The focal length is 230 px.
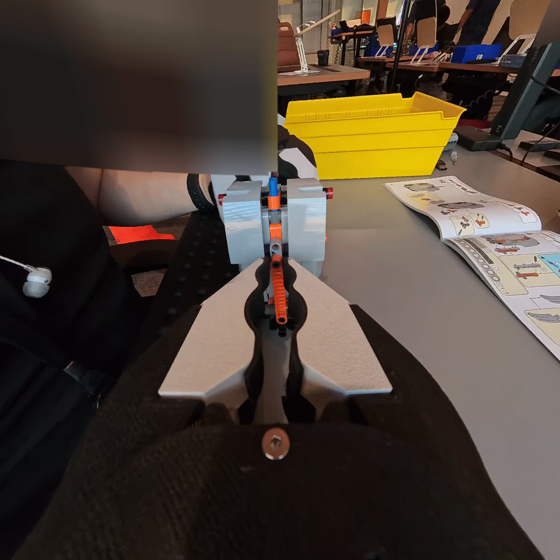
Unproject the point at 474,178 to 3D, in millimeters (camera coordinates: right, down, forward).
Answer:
(345, -181, 416)

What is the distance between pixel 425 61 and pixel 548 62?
10.651ft

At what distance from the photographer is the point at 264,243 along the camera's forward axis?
0.525 feet

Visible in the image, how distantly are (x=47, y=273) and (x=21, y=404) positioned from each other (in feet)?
0.288

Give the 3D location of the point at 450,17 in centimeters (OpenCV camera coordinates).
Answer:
(359.3, -552.0, 494.3)

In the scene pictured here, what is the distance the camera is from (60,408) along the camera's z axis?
166 mm

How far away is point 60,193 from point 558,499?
0.400 m

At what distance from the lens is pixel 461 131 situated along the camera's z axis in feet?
1.796

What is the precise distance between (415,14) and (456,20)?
3332mm

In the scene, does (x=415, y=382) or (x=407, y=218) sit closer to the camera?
(x=415, y=382)

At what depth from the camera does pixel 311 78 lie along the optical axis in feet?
4.295

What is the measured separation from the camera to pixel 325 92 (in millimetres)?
1396

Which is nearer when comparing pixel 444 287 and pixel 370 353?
pixel 370 353

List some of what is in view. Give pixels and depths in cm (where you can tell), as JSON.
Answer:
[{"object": "toothed orange beam", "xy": [278, 290]}, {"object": "yellow bin", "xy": [372, 142], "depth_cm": 39.8}, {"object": "grey model", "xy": [242, 224], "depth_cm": 14.8}, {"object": "open instruction booklet", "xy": [484, 242], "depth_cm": 27.0}]

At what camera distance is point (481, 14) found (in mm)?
2515

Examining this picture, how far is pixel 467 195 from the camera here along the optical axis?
36.5cm

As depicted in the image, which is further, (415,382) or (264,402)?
(264,402)

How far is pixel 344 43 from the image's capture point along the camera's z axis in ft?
15.304
